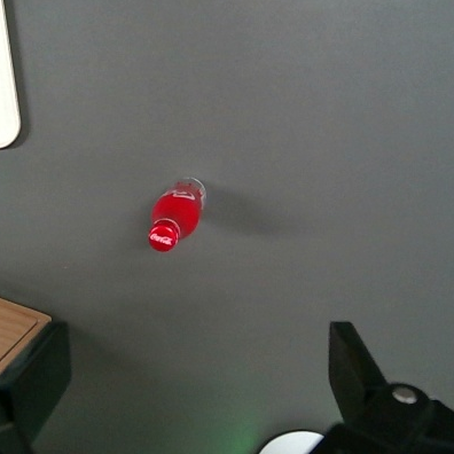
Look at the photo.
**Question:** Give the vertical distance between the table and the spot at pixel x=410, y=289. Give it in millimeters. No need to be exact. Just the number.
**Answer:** 0

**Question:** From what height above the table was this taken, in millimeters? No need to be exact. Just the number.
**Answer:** 594

